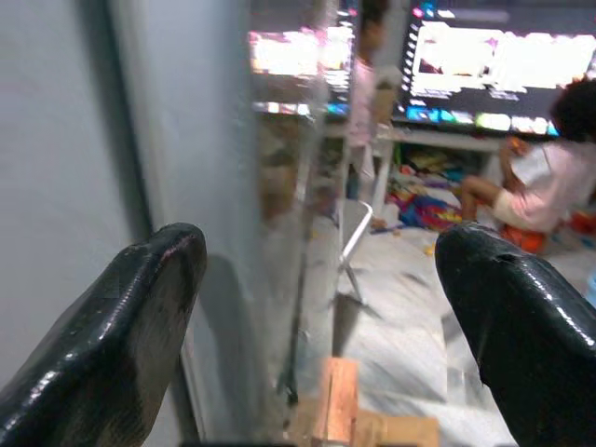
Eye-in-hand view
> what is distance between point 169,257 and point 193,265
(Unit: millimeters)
~15 millimeters
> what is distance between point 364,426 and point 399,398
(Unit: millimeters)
~121 millimeters
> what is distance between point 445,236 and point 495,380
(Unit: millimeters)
~34 millimeters
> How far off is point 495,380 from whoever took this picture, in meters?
~0.075 meters
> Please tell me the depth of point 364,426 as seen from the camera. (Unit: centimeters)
~92.5 centimeters
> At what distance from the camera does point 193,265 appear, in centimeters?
~9.0 centimeters
